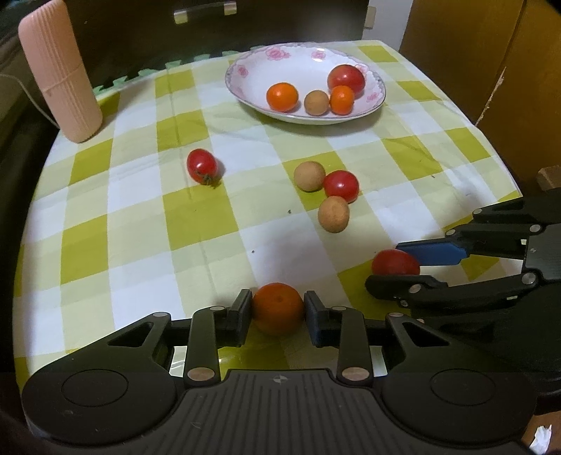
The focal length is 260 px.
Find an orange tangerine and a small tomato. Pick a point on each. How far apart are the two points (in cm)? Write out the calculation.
Orange tangerine: pixel (277, 307), depth ≈ 13.8 cm
Small tomato: pixel (202, 165), depth ≈ 20.4 cm
Difference across the image ≈ 11.6 cm
Depth difference = 20.4 − 13.8 = 6.6 cm
Straight-line distance = √(difference across the image² + depth difference²) = √(11.6² + 6.6²) = 13.3 cm
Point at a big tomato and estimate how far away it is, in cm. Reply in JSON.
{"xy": [346, 78], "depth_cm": 24.4}
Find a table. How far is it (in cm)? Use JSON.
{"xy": [140, 217], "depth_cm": 20.1}
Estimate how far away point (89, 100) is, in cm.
21.5
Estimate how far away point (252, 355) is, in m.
0.158
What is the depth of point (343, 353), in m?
0.072
